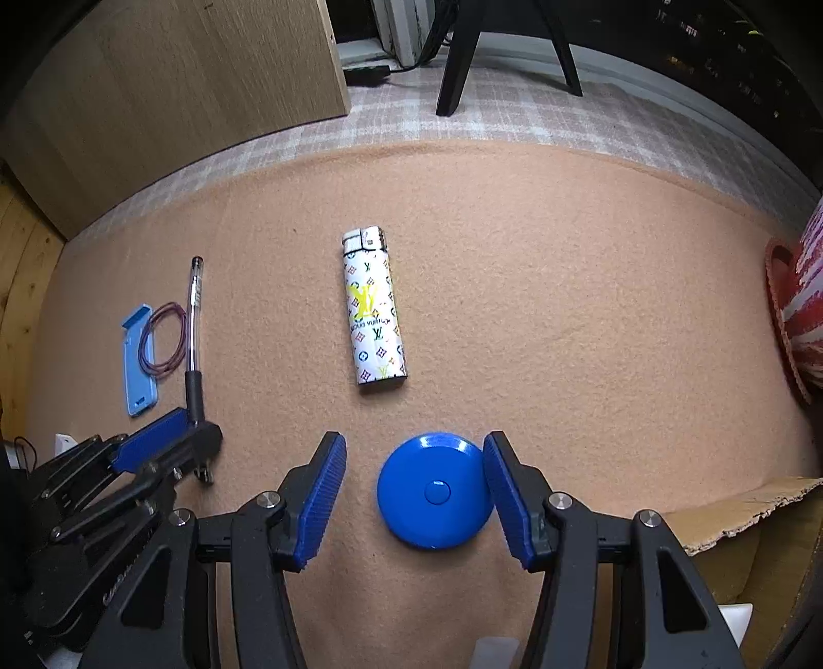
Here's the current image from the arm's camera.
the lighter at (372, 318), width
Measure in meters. 0.023 metres
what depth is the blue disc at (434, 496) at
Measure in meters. 0.119 metres
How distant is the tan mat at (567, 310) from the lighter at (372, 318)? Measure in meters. 0.095 metres
